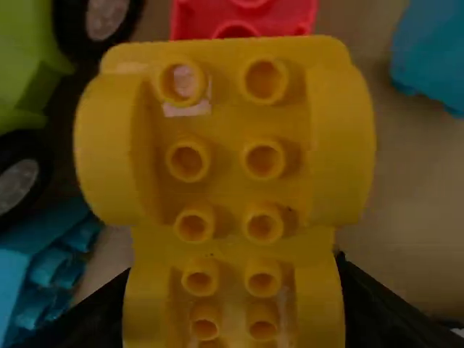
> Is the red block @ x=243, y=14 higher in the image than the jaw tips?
Yes.
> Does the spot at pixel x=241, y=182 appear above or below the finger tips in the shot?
The spot at pixel x=241, y=182 appears above the finger tips in the shot.
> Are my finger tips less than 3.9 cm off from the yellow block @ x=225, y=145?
No
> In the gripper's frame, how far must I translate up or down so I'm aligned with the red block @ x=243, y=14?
Move the gripper 0.08 m up.
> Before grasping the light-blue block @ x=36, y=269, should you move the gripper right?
No
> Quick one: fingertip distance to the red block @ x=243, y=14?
About 0.08 m from the red block @ x=243, y=14.
